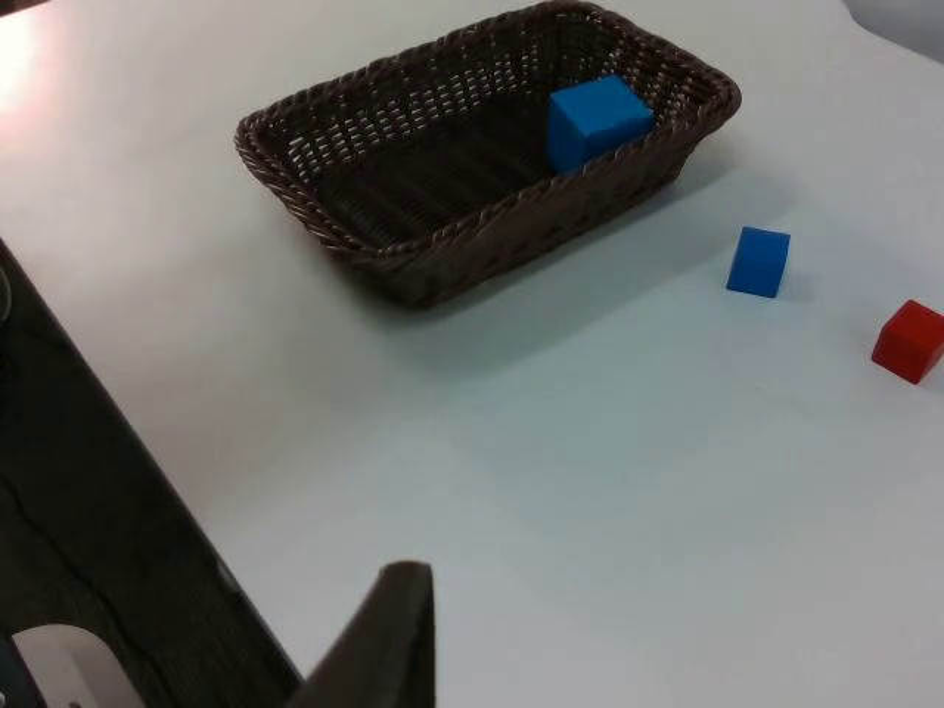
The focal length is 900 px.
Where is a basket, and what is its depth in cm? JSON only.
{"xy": [407, 161], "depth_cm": 64.6}
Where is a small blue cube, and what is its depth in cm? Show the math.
Pixel: (595, 117)
Edge pixels: (547, 139), (634, 96)
Size in the image = √((634 - 547)² + (139 - 96)²) = 97 px
Physical size ≈ 6.3 cm
Depth = focal length × physical size / size in the image = 900 × 6.3 / 97 = 58.5 cm
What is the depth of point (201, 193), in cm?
63.8
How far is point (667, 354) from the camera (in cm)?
52.3
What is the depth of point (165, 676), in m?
1.20
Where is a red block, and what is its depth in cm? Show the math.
Pixel: (909, 347)
Edge pixels: (895, 372), (930, 310)
Size in the image = √((930 - 895)² + (372 - 310)²) = 71 px
Physical size ≈ 3.8 cm
Depth = focal length × physical size / size in the image = 900 × 3.8 / 71 = 48.2 cm
